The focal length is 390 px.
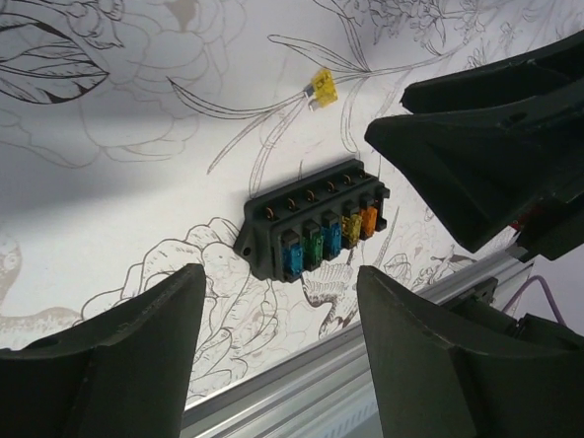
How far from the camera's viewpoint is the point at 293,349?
304 mm

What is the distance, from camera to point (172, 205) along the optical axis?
0.612 feet

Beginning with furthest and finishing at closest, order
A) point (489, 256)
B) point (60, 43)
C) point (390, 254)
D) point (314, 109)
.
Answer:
1. point (489, 256)
2. point (390, 254)
3. point (314, 109)
4. point (60, 43)

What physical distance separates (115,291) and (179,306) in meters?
0.090

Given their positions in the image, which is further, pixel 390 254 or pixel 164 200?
pixel 390 254

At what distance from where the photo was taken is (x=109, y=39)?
14.4 centimetres

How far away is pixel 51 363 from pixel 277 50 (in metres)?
0.180

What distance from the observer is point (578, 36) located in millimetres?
160

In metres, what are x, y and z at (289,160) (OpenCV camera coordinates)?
(-0.002, -0.034, 0.227)

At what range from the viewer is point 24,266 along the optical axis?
0.498ft

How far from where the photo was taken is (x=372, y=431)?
470 mm

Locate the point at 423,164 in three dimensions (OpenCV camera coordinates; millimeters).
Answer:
(64, -27, 189)

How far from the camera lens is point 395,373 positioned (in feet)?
0.328

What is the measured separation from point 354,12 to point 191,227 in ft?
0.493

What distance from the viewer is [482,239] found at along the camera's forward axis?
0.173 meters

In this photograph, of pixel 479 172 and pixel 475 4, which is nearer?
pixel 479 172

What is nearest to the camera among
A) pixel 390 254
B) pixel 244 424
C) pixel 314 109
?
pixel 314 109

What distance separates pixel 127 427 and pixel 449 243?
16.24 inches

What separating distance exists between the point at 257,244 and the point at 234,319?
5.8 centimetres

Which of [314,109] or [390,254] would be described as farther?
[390,254]

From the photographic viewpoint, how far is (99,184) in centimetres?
16.0

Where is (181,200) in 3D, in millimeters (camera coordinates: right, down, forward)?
(-55, -9, 189)

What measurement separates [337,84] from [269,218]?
9.0 centimetres
